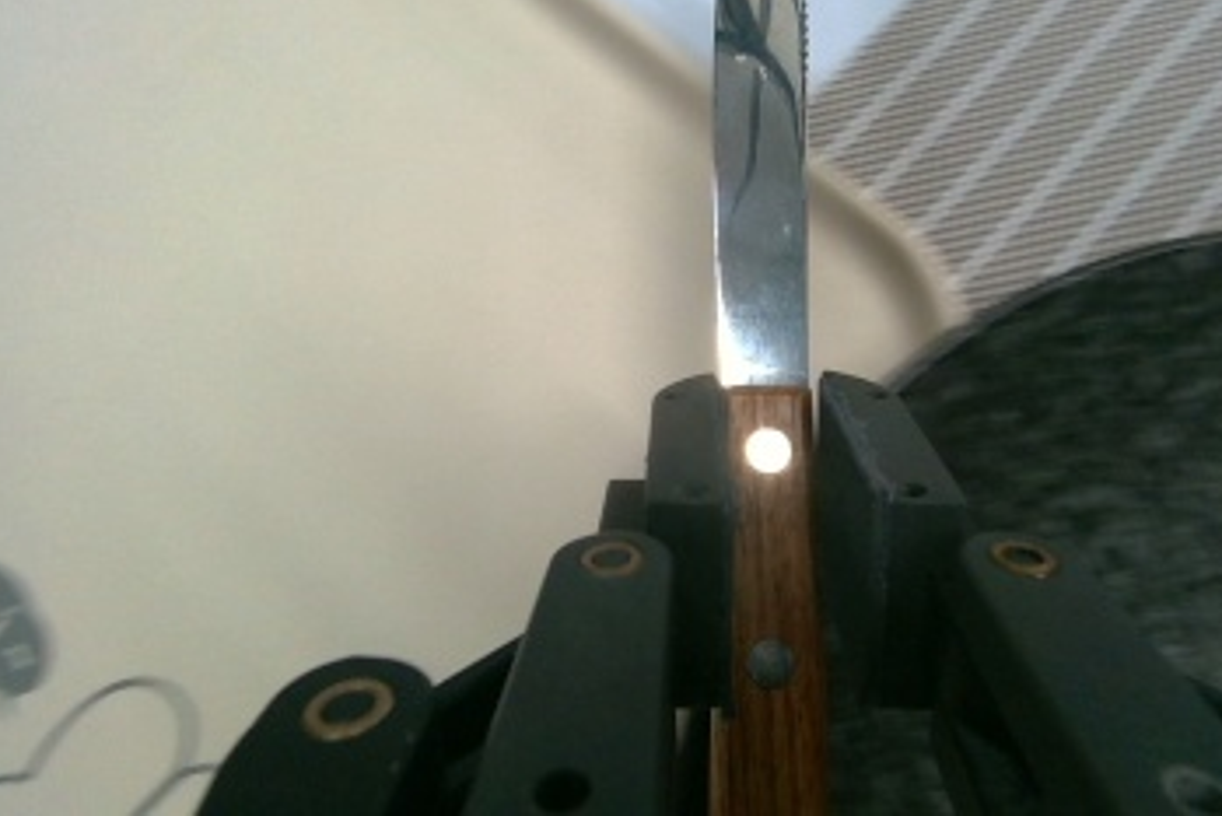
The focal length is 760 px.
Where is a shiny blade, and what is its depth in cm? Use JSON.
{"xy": [775, 141], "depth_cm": 9.7}
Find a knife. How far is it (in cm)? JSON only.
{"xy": [768, 737], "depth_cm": 8.0}
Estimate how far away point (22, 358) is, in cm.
16.8
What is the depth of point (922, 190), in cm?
15.8
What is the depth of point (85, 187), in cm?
17.7
